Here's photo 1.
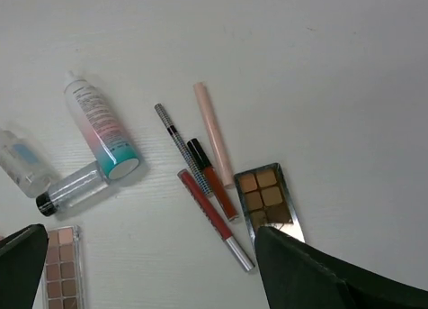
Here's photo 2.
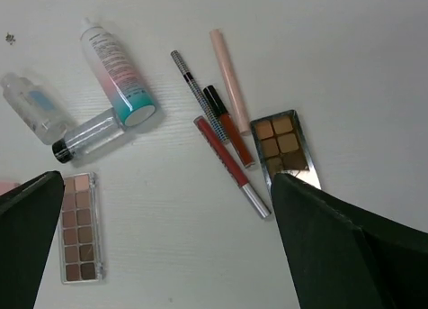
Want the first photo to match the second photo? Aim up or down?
Down.
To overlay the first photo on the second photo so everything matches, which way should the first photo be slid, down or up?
Up.
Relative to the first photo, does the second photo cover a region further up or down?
Down.
